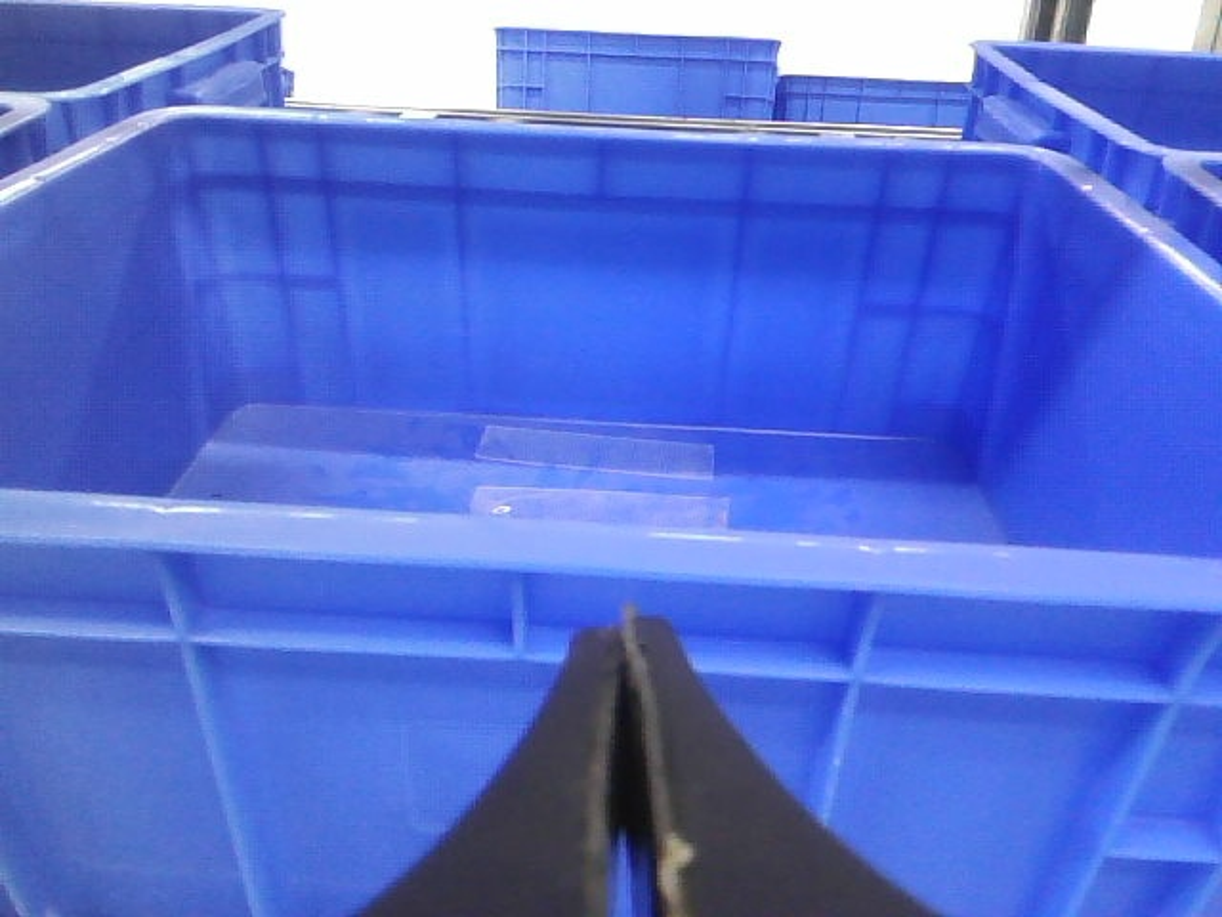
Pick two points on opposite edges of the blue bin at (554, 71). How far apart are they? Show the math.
Actual size ≈ 42.0 cm
Opposite edges: (497, 67), (776, 80)
Size in the image = √((776 − 497)² + (80 − 67)²) = 279 px
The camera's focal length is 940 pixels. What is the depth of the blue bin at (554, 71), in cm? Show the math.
Distance = focal length × actual size ÷ size in the image = 940 × 42.0 ÷ 279 = 141.5 cm
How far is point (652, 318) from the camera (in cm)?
48.7
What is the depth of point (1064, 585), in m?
0.174
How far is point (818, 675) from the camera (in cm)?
19.2
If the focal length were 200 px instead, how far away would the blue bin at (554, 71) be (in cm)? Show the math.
Distance = focal length × actual size ÷ size in the image = 200 × 42.0 ÷ 279 = 30.1 cm
